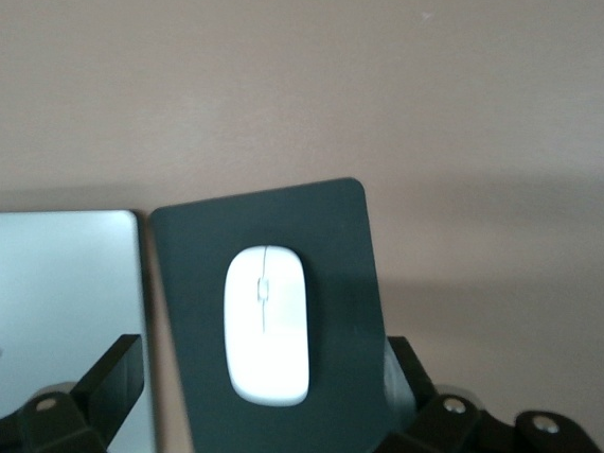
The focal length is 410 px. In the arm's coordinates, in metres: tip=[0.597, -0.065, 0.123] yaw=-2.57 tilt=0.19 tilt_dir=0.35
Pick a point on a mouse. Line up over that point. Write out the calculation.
Mouse: pixel (266, 324)
Spot straight below the gripper: (304, 288)
Gap right in the image ≈ -0.026 m
Gap up in the image ≈ -0.024 m
Image right, in the arm's axes = (cos(yaw), sin(yaw)) = (cos(-2.57), sin(-2.57)) = (-0.841, -0.541)
Image up, in the arm's axes = (-sin(yaw), cos(yaw)) = (0.541, -0.841)
Move = gap right × image right + gap up × image up = -0.026 × (-0.841, -0.541) + (-0.024) × (0.541, -0.841) = (0.009, 0.034) m
Goal = tip + move = (0.597, -0.065) + (0.009, 0.034) = (0.606, -0.031) m
Length of the move = √(0.009² + 0.034²) = 0.035 m
Lined up to begin with (within 0.02 m)? 0.035 ≥ 0.02, so no
